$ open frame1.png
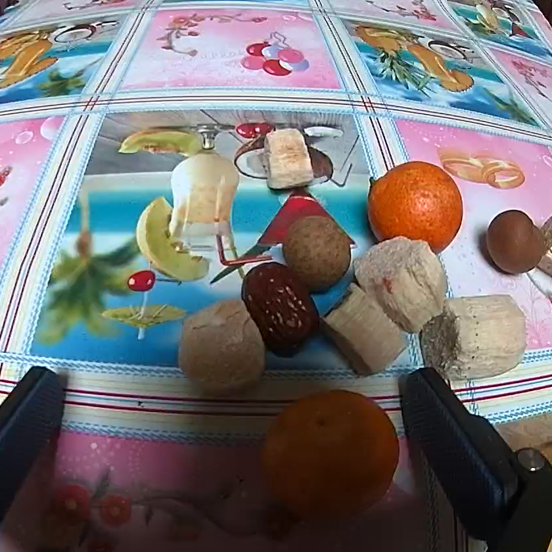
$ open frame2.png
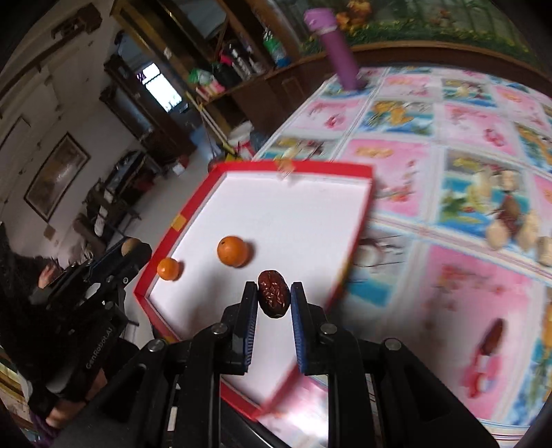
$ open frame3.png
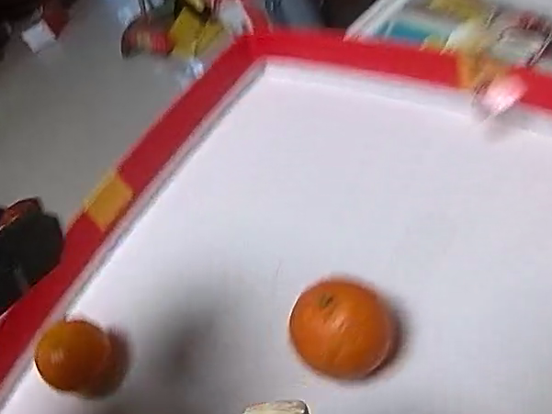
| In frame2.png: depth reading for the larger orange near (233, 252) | 21.0 centimeters |
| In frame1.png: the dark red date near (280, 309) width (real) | 1.7 centimeters |
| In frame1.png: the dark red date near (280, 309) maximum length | 2.6 centimeters |
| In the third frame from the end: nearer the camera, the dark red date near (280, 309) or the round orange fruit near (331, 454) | the round orange fruit |
